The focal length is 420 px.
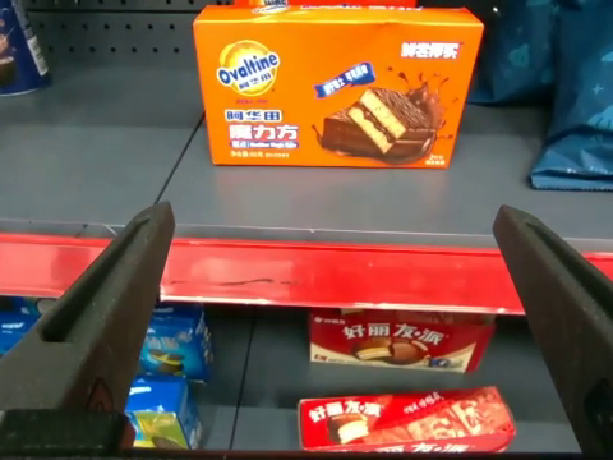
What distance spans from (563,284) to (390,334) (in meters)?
0.559

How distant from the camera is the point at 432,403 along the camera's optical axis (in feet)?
1.671

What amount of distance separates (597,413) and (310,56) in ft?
0.818

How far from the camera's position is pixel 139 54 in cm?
48.0

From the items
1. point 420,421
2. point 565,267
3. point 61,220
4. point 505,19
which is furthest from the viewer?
point 420,421

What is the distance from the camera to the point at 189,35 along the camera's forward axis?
1.526 ft

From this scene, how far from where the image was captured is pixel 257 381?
0.649m

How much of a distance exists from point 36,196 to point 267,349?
47.5 centimetres

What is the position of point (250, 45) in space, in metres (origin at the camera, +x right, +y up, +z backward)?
(-0.036, 0.118, -0.265)

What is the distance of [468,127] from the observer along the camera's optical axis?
0.378m

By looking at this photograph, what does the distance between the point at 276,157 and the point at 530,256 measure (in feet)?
0.773

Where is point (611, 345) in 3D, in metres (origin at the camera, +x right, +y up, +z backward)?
(0.056, -0.021, -0.076)

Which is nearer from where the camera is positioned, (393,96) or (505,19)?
(393,96)

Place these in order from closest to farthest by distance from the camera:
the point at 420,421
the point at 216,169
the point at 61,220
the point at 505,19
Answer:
the point at 61,220 < the point at 216,169 < the point at 505,19 < the point at 420,421

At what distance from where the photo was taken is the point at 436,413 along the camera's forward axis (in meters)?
0.499

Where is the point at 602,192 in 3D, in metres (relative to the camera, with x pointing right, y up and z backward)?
(0.214, 0.027, -0.299)

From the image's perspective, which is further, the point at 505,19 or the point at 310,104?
the point at 505,19

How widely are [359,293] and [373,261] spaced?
0.081ft

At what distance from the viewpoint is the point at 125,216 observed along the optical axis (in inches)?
10.69

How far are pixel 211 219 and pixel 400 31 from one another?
0.563ft

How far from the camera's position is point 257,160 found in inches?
12.55

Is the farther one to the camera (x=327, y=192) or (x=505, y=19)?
(x=505, y=19)

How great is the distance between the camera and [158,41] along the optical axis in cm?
47.1
